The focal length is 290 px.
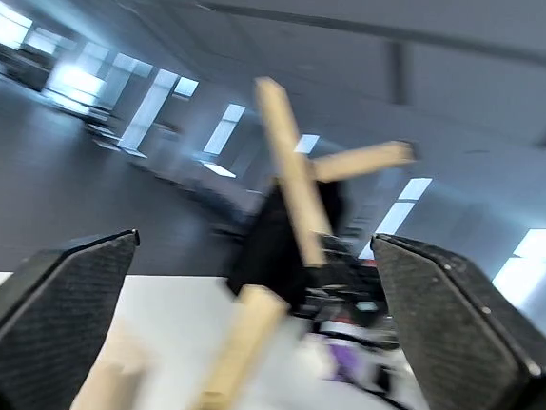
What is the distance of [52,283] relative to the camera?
0.056 metres

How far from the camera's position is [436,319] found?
2.46 inches

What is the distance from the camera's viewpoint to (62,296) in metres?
0.059

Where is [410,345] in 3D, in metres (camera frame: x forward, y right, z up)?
(0.072, 0.035, -0.036)

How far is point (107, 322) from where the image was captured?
0.252 ft

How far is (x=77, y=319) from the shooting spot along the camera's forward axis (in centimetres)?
6.4

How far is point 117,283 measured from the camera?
8.4 cm

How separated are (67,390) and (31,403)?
0.038ft

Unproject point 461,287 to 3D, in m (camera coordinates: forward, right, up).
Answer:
(0.059, 0.038, -0.017)

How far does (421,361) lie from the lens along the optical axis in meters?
0.067

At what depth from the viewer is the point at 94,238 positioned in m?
0.075

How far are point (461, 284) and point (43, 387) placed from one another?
3.35 inches

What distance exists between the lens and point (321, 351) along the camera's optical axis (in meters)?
0.743

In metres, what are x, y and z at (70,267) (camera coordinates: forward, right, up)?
(0.062, -0.045, -0.014)
